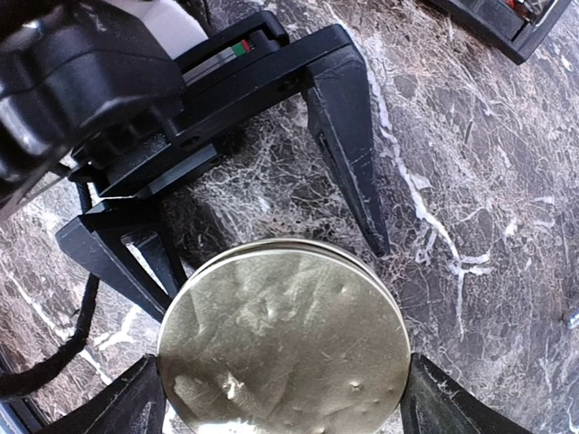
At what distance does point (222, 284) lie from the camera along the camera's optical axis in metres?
0.086

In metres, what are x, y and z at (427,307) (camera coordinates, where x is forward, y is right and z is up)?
(0.166, 0.087, -0.054)

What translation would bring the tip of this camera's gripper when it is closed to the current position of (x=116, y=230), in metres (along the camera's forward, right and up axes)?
(0.025, -0.070, 0.047)

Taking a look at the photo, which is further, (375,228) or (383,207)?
(383,207)

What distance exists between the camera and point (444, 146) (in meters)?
0.165

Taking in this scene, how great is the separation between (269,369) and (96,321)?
0.146m

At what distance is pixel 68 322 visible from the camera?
0.561ft

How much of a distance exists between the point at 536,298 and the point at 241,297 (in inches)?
8.35

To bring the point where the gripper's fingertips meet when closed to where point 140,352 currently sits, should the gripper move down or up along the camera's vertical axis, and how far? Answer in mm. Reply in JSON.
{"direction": "down", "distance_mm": 33}

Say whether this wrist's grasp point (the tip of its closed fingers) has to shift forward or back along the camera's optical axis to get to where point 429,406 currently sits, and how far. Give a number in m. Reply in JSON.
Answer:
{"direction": "back", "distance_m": 0.021}

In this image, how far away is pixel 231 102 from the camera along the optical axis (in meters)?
0.092

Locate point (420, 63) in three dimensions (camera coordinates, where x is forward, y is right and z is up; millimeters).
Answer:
(165, 88, 97)

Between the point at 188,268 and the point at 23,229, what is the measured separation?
5.35 inches

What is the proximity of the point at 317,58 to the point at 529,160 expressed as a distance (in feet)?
0.583

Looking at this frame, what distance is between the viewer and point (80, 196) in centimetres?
14.9

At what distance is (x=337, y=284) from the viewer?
3.34 inches

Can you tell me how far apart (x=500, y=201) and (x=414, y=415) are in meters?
0.149

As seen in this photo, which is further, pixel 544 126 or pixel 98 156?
pixel 544 126

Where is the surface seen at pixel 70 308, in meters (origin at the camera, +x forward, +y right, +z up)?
(0.171, -0.143, -0.062)

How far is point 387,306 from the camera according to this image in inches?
3.30

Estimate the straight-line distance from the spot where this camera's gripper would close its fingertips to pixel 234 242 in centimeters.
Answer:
8.8

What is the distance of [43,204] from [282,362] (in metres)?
0.192

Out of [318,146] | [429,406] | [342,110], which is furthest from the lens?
[318,146]

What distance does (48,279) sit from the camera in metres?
0.171

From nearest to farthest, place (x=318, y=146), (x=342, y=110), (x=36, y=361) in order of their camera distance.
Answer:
(x=342, y=110)
(x=318, y=146)
(x=36, y=361)

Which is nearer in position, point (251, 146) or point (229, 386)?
point (229, 386)

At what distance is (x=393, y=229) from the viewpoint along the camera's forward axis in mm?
166
